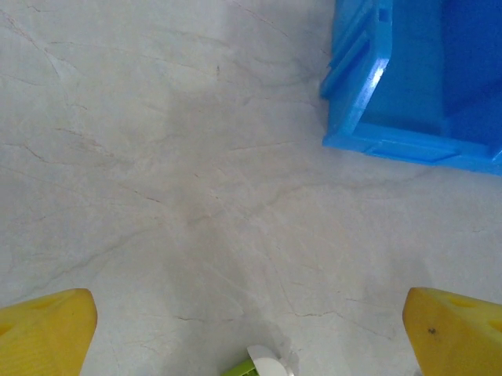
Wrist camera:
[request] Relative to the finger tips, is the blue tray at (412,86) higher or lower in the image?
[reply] In the image, the blue tray at (412,86) appears higher than the finger tips.
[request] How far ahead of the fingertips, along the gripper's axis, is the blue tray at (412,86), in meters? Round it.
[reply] 0.28 meters in the pointing direction.
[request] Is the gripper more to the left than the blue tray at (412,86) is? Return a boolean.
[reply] true
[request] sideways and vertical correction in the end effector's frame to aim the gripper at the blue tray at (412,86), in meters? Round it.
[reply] Move 0.18 meters right and 0.03 meters up.
